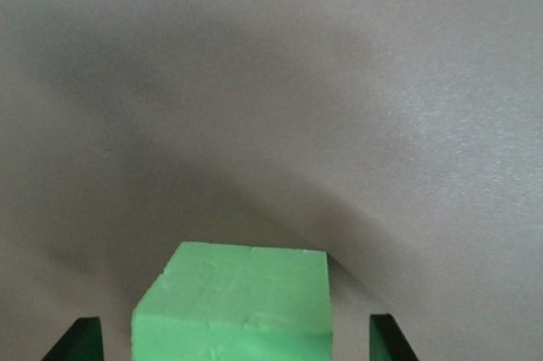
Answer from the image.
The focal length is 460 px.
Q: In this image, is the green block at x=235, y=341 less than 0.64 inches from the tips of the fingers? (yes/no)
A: No
